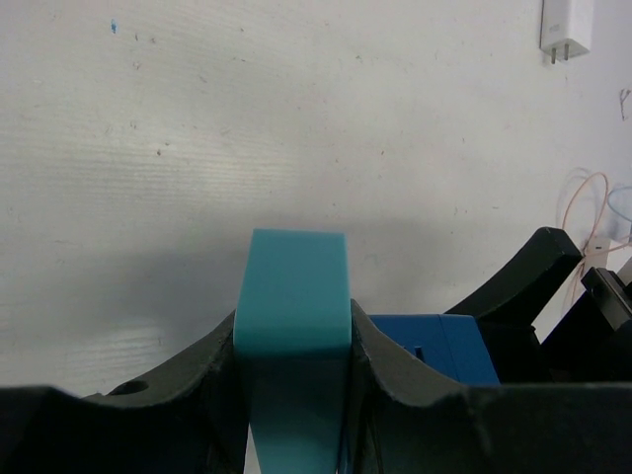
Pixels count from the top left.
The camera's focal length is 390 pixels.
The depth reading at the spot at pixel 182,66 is 209mm.
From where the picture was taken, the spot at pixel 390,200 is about 303mm away.
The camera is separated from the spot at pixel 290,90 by 247mm.
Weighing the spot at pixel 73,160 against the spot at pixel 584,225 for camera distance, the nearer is the spot at pixel 73,160.
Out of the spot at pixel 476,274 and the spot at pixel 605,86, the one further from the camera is the spot at pixel 605,86.
